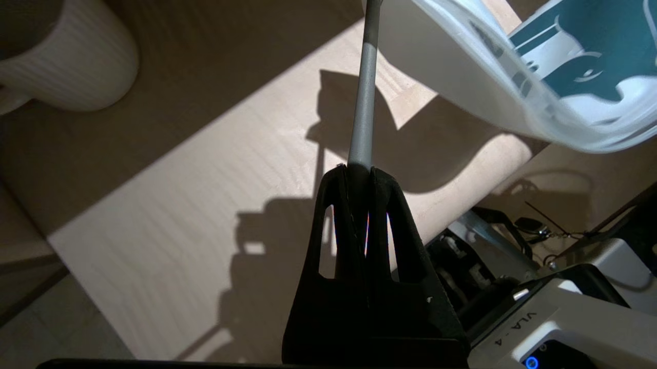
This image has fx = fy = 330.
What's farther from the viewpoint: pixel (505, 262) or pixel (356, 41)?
pixel (505, 262)
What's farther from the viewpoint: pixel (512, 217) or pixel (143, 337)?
pixel (512, 217)
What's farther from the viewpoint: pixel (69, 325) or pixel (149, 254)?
pixel (69, 325)
